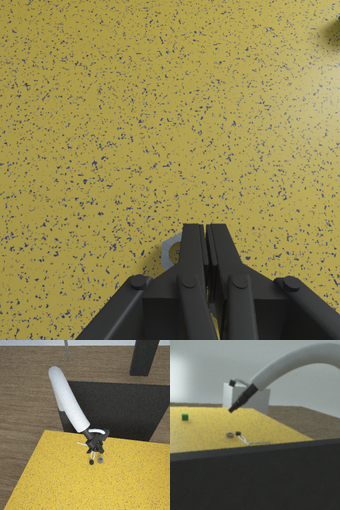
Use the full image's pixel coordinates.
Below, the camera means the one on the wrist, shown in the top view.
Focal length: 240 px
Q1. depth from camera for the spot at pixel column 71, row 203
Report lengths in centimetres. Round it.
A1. 23 cm

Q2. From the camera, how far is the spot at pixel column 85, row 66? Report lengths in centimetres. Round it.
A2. 27 cm

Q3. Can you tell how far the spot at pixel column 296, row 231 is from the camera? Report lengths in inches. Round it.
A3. 9 in

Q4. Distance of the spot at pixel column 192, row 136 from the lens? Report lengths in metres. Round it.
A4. 0.25 m

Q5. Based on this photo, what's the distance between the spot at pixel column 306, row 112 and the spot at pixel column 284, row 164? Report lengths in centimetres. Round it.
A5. 7 cm

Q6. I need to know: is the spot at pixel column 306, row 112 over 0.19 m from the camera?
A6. yes

